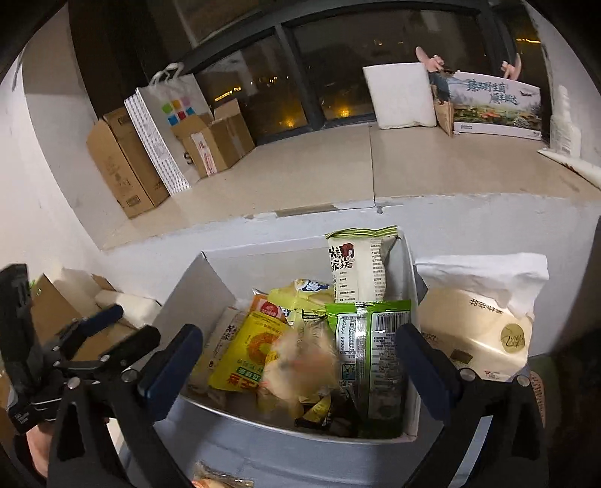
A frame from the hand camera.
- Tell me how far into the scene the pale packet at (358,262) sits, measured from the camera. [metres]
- 0.221 metres
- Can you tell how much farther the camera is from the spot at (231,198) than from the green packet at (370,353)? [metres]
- 0.256 metres
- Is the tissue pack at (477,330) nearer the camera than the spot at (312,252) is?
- yes
